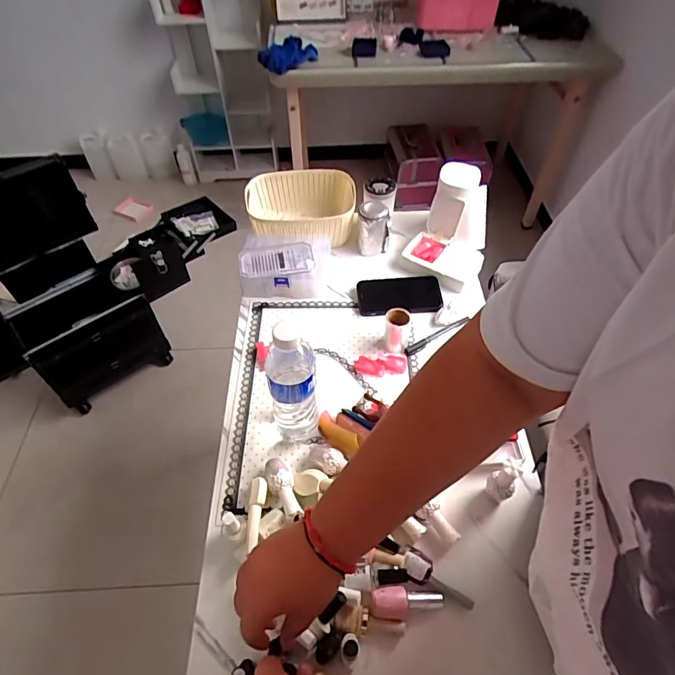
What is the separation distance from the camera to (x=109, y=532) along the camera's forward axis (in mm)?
1287

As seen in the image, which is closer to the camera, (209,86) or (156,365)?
(156,365)

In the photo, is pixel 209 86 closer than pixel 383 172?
Yes

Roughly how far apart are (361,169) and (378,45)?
2.675 feet

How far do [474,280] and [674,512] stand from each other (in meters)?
0.69

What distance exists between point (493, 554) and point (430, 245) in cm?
55.9

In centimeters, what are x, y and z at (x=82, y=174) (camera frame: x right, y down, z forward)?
(-122.9, -78.8, 222.7)

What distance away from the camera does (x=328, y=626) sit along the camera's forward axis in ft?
1.66

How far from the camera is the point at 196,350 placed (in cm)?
166.0

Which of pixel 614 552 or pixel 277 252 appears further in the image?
pixel 277 252

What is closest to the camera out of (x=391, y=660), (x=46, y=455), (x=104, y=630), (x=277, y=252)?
(x=391, y=660)

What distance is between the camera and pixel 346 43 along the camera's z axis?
160.7 cm

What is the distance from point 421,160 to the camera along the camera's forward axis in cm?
203.8

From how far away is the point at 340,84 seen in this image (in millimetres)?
1575

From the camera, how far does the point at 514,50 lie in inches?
59.00

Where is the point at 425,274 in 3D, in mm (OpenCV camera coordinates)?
(165, -118, 862)

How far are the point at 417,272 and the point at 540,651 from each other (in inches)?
23.28

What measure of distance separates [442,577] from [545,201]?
5.952ft

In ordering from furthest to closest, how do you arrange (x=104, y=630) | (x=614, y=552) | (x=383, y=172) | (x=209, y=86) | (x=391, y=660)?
(x=383, y=172), (x=209, y=86), (x=104, y=630), (x=391, y=660), (x=614, y=552)

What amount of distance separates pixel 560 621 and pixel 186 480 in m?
1.13

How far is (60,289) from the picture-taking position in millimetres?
1448

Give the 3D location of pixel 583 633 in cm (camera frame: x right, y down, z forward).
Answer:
(17.6, 21.1, 33.0)

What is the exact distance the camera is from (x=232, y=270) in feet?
5.28
